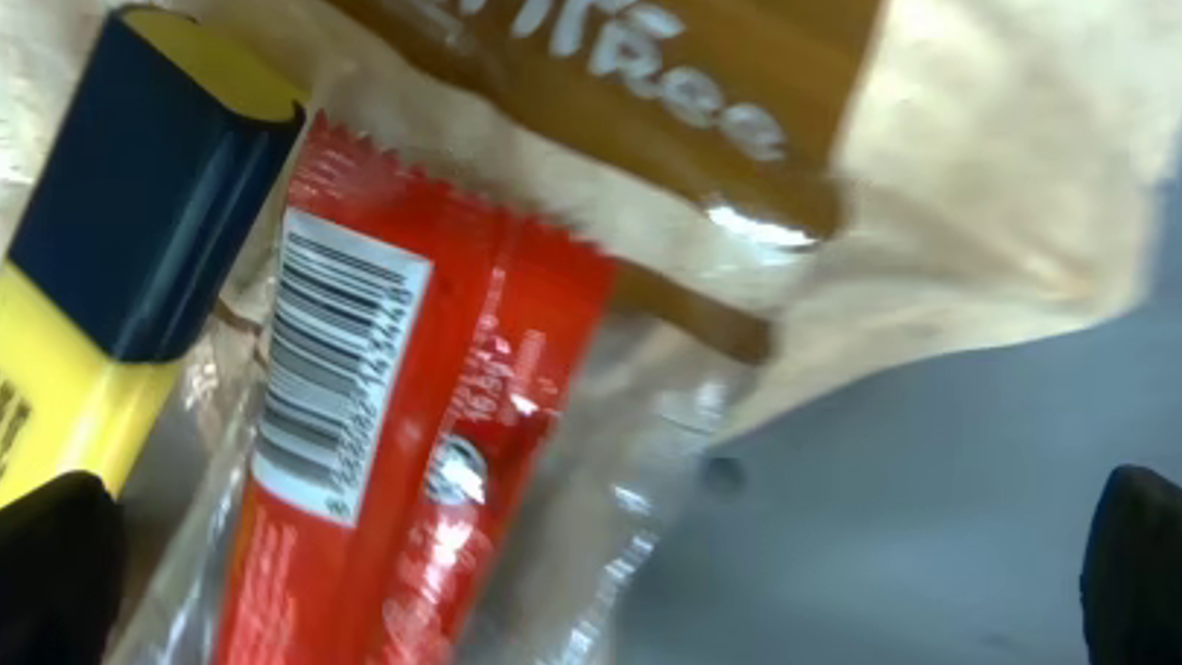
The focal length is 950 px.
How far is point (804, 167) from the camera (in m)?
0.098
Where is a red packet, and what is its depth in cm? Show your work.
Pixel: (442, 296)
Endpoints: (263, 412), (513, 517)
Apparent size = sqrt((513 - 263)^2 + (517 - 412)^2) = 271 px
True size ≈ 2.9 cm
Depth = focal length * true size / apparent size = 950 * 2.9 / 271 = 10.2 cm
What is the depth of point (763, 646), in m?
0.152
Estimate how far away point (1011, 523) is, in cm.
14.0
